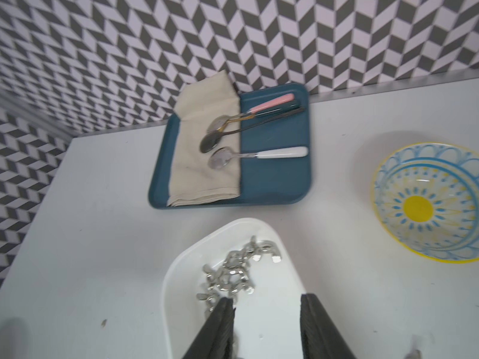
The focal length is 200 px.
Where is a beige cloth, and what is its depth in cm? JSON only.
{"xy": [208, 99], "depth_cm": 39.0}
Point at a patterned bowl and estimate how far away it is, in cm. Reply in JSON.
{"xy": [446, 206], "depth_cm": 23.5}
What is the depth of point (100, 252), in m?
0.373
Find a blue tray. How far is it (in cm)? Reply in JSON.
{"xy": [276, 181], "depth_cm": 31.8}
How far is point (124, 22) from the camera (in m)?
0.316
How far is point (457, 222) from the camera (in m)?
0.225
